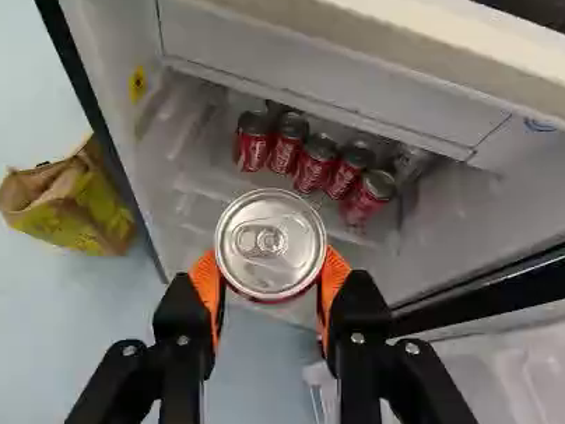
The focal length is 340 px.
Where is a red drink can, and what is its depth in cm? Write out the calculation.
Position in the image: (252, 129)
Endpoints: (251, 112), (251, 171)
Apparent span = 171 - 112 = 59 px
True span: about 9.6 cm
Depth = focal length * true span / apparent span = 340 * 9.6 / 59 = 55.3 cm
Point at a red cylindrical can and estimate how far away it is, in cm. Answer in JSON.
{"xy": [292, 126], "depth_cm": 52.7}
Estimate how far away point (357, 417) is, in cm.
9.9
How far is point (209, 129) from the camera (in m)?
0.585
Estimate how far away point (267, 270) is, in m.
0.168
